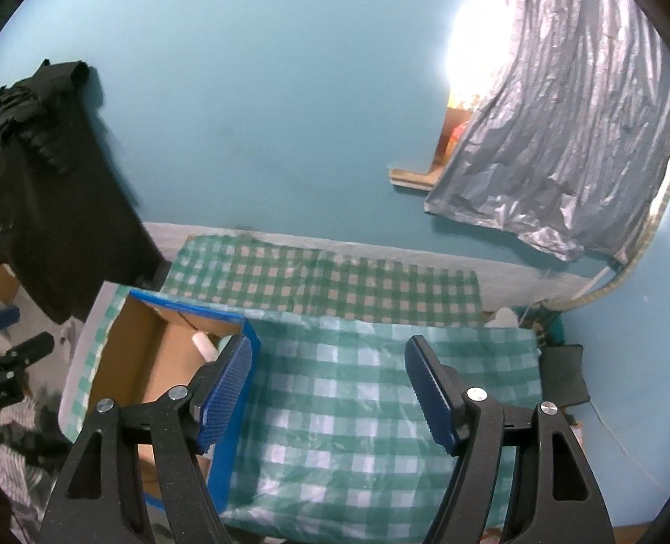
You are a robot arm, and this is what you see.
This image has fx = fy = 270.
Operator: Locate any cloth and estimate the distance from the camera (cm).
Robot: column 362, row 404, 39 cm
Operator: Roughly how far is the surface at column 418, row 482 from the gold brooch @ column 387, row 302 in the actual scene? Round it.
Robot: I can't tell, because I don't see any gold brooch.
Operator: box visible?
Robot: Yes
